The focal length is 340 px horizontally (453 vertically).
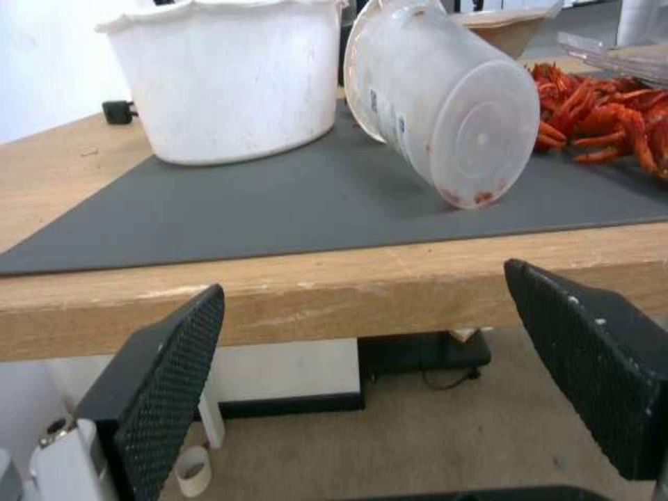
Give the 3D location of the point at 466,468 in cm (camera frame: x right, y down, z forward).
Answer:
(35.7, 43.5, 89.6)

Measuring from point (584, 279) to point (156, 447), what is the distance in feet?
0.509

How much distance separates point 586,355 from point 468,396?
1.090 m

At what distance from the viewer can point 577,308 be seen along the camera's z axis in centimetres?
8.2

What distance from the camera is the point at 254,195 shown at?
8.84 inches

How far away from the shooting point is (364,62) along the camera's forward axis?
0.759ft

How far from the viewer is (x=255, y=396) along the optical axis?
1.071 meters

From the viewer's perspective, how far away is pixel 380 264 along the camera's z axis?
14.8cm

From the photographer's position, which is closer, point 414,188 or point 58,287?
point 58,287

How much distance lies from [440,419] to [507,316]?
3.166ft

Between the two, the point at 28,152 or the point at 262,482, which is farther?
the point at 262,482

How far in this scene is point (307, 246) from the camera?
0.164m

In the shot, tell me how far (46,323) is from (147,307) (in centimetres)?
5.2

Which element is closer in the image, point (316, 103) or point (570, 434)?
point (316, 103)

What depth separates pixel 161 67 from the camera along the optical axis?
0.826 feet

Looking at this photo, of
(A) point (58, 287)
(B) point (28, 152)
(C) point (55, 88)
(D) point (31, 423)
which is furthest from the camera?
(D) point (31, 423)

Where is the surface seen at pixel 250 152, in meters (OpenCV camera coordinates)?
(-0.070, -0.063, 0.282)

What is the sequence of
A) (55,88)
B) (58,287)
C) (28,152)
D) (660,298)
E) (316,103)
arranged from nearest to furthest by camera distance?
1. (660,298)
2. (58,287)
3. (316,103)
4. (28,152)
5. (55,88)

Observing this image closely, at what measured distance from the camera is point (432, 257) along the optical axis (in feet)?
0.482

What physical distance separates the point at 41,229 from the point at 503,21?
16.85 inches

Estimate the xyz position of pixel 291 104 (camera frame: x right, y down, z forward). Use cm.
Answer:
(-3.5, -9.2, 28.0)

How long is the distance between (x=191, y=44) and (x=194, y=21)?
0.013 m

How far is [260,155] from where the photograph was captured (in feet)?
0.942
